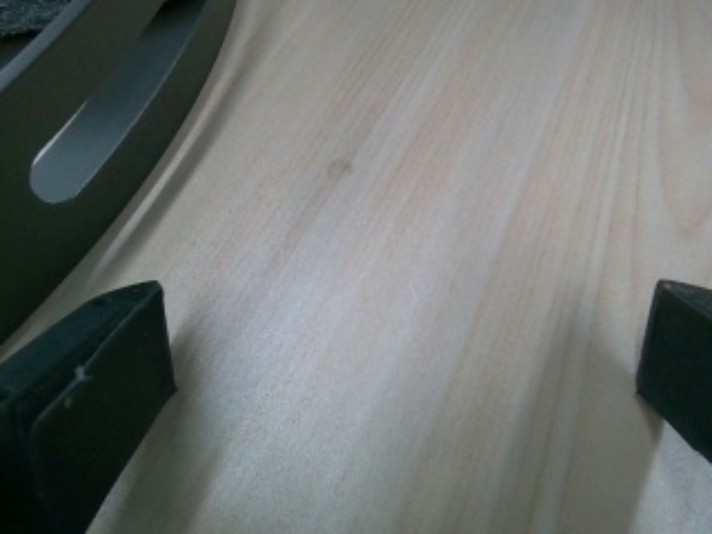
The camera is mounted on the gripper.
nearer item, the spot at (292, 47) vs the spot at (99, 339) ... The spot at (99, 339)
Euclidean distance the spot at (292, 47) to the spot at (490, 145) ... 6.5 centimetres
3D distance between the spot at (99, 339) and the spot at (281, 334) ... 4.4 centimetres
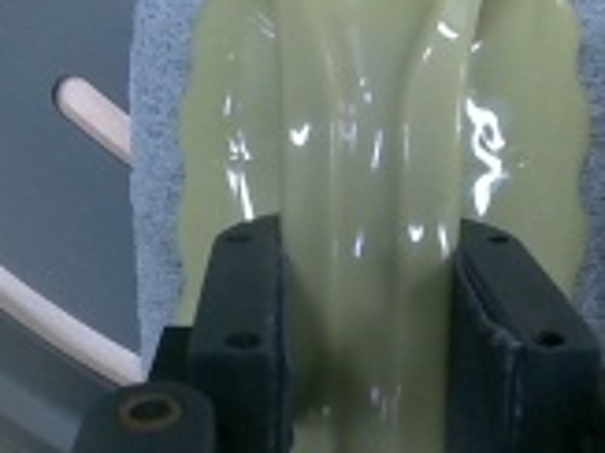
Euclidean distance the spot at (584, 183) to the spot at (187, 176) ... 5.7 centimetres
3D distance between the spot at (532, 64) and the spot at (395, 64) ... 2.1 centimetres
